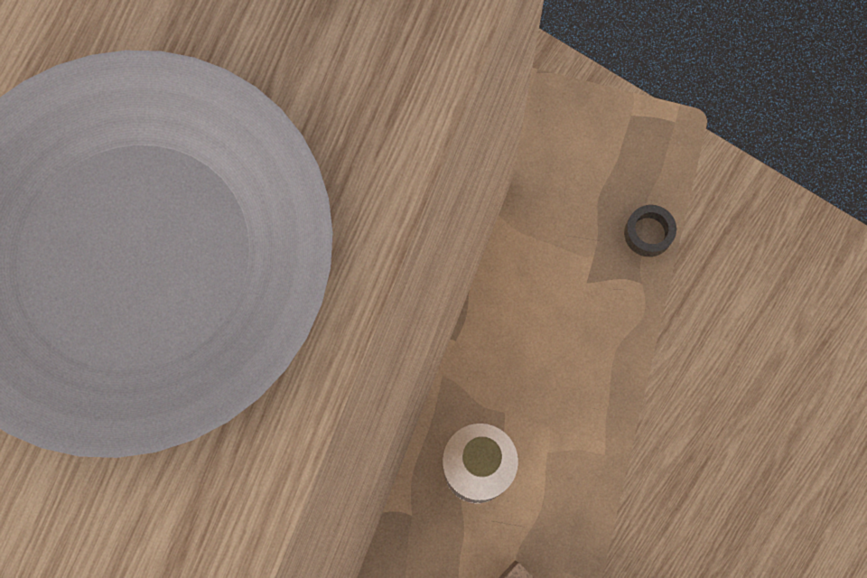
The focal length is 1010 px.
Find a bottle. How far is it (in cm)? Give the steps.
Position in the image: (480, 462)
Edges: (470, 424), (489, 500)
Apparent size = sqrt((489 - 470)^2 + (500 - 424)^2) = 78 px
True size: about 6.2 cm
Distance = focal length * true size / apparent size = 1010 * 6.2 / 78 = 80.3 cm
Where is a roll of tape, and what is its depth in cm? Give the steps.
Position in the image: (658, 217)
Edges: (631, 249), (669, 211)
Apparent size = sqrt((669 - 631)^2 + (249 - 211)^2) = 54 px
True size: about 5.2 cm
Distance = focal length * true size / apparent size = 1010 * 5.2 / 54 = 97.3 cm
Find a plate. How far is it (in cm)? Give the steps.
Position in the image: (150, 251)
Edges: (166, 52), (166, 448)
Apparent size = 448 - 52 = 396 px
True size: about 18.8 cm
Distance = focal length * true size / apparent size = 1010 * 18.8 / 396 = 47.9 cm
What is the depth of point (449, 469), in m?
0.811
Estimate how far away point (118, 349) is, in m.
0.471
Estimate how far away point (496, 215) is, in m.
0.971
